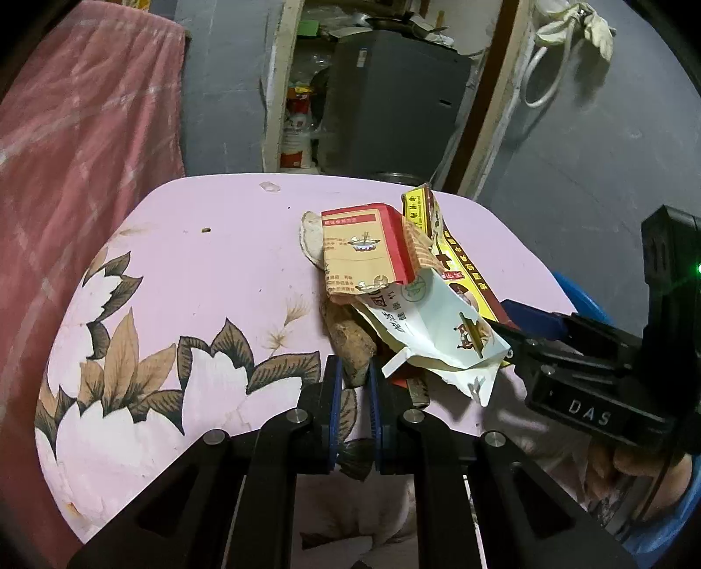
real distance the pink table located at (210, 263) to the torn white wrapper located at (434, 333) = 15 centimeters
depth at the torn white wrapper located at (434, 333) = 12 centimeters
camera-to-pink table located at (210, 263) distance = 16 centimeters
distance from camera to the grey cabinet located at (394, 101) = 88 centimeters
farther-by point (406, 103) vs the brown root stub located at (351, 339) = 77 centimeters
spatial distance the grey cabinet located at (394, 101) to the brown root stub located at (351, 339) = 112 centimeters
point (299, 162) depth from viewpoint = 146 centimeters
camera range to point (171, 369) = 11 centimeters
